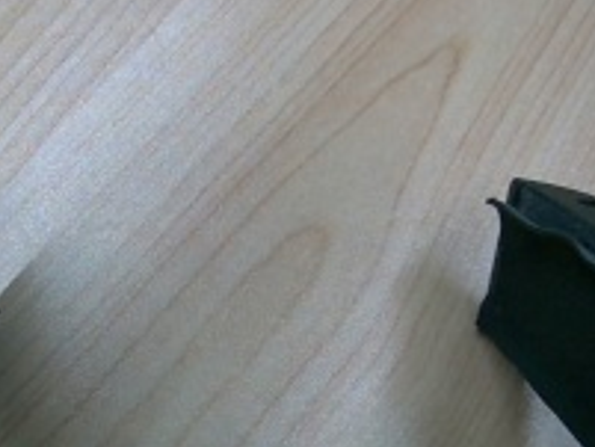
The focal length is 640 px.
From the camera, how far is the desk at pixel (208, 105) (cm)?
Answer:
11.6
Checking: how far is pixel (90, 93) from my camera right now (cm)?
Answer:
11.4
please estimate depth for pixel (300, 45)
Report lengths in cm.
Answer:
12.5
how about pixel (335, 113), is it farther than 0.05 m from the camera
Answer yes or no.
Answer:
yes
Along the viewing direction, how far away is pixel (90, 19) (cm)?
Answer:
12.1
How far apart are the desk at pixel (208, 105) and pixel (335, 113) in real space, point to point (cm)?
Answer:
2.3
